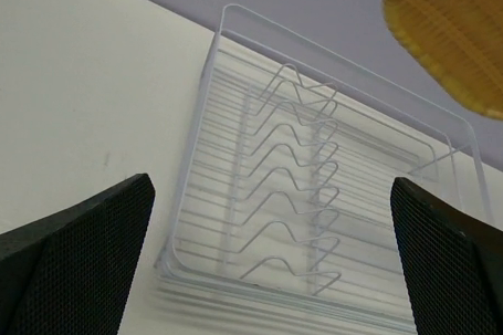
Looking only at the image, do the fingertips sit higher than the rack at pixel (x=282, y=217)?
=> Yes.
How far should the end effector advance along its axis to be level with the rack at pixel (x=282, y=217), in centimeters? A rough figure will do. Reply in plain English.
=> Along the tool axis, the rack at pixel (x=282, y=217) sits beyond the tool tip by 17 centimeters.
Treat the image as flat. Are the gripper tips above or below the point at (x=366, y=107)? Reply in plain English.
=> The gripper tips appear below the point at (x=366, y=107) in the image.
